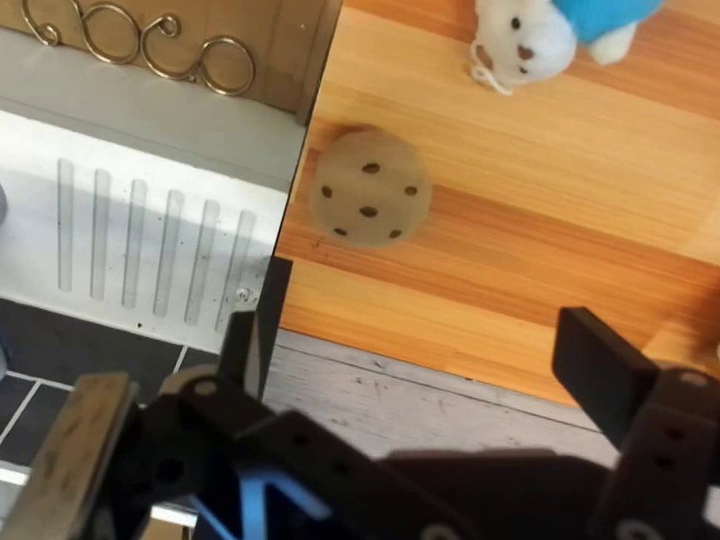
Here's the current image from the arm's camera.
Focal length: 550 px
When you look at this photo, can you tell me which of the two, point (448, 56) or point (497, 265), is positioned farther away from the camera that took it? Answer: point (497, 265)
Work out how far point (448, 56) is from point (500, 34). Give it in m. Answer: 0.030 m
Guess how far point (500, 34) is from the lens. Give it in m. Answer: 0.235 m
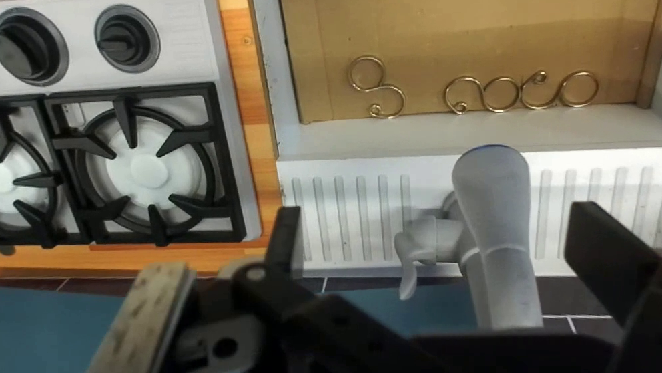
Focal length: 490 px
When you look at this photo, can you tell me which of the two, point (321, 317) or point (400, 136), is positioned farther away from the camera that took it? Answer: point (400, 136)
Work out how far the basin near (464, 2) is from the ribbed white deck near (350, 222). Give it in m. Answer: 0.226 m
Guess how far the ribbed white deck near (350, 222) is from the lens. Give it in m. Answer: 0.439 m
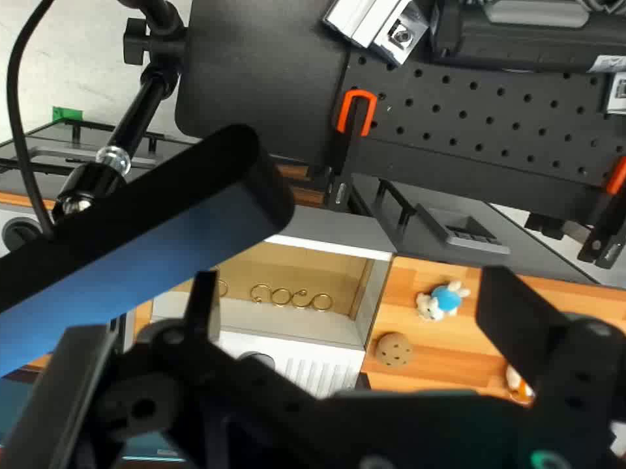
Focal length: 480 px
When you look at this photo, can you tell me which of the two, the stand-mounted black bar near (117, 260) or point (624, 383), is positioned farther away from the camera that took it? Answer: the stand-mounted black bar near (117, 260)
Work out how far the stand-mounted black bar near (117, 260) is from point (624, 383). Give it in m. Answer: 0.155 m
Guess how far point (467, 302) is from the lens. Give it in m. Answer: 0.720 m
